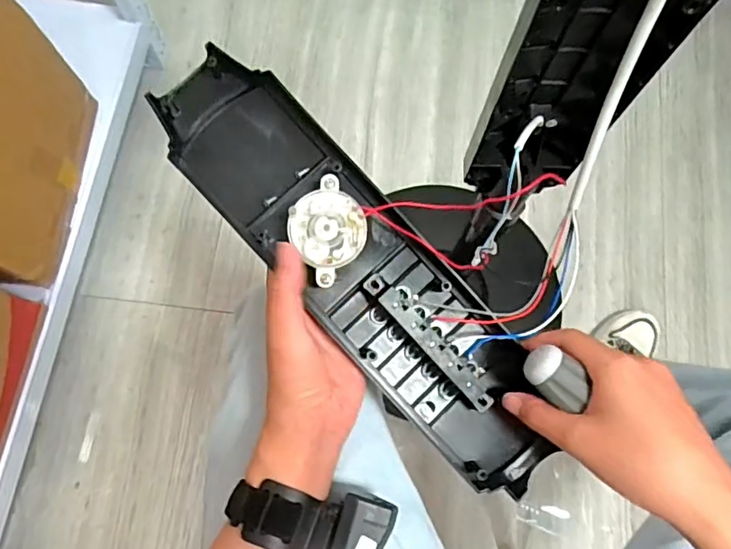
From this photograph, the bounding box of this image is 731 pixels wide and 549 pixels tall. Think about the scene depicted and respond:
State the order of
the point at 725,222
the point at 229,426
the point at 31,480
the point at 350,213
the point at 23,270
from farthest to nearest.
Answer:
the point at 725,222 > the point at 31,480 > the point at 23,270 > the point at 229,426 > the point at 350,213

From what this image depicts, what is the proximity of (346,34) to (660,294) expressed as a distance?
785mm

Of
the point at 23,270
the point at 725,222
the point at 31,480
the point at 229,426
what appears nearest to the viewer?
the point at 229,426

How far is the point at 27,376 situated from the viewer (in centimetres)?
81.5

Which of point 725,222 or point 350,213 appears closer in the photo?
point 350,213

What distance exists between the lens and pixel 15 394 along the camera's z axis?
792 mm

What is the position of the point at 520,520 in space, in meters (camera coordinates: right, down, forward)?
(0.247, 0.393, 0.909)

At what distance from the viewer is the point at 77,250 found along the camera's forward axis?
89.2cm

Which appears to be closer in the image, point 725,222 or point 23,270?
point 23,270

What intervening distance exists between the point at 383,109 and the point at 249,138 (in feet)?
2.47

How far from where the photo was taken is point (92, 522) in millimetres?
907

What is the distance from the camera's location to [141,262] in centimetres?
101.5

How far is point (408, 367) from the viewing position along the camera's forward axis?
1.319 feet

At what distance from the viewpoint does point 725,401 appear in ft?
1.82

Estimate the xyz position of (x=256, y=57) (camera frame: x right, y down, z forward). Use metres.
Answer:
(-0.210, -0.418, 1.098)

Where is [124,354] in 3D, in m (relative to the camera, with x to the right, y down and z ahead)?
(-0.414, 0.138, 0.976)

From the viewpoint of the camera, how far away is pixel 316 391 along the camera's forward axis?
349mm

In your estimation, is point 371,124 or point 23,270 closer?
point 23,270

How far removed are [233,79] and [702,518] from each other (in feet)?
1.27

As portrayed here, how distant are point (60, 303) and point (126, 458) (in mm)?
274

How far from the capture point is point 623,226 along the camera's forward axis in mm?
1063

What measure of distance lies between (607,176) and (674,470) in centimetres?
86.3

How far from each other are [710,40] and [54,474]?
1476 millimetres
